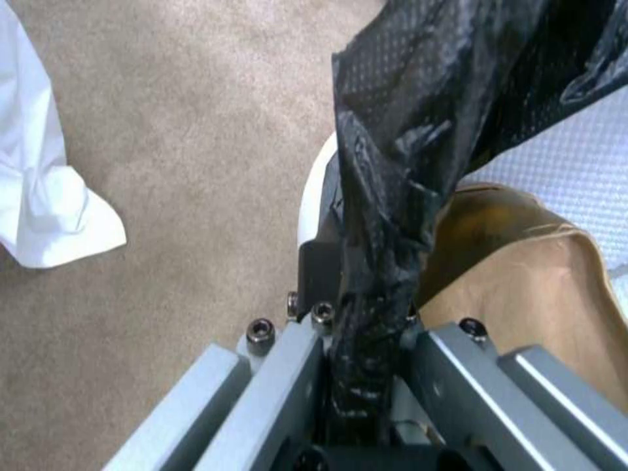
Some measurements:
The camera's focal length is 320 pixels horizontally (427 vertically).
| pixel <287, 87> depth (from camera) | 0.78 m |
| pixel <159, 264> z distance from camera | 0.49 m |
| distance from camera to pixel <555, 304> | 0.14 m |
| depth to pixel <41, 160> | 0.42 m |
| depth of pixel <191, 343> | 0.47 m |
